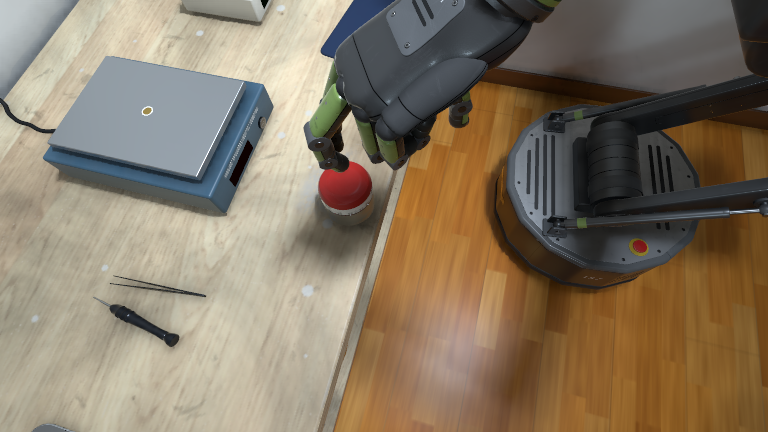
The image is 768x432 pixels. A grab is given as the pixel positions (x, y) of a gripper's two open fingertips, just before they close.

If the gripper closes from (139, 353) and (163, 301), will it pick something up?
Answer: Yes

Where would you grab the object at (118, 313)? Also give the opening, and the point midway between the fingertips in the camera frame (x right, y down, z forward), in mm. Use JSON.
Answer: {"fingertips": [[130, 335], [149, 307]], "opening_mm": 34, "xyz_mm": [-278, 120, 466]}

